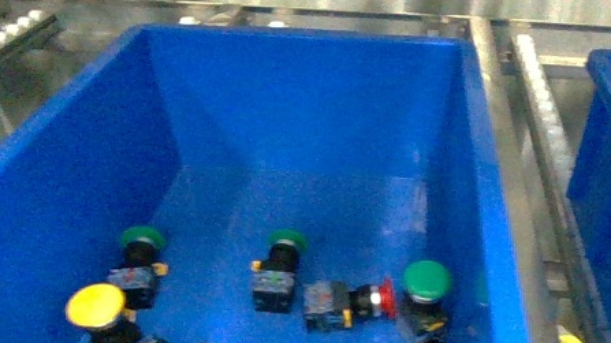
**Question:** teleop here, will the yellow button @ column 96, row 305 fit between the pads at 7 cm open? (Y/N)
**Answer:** Y

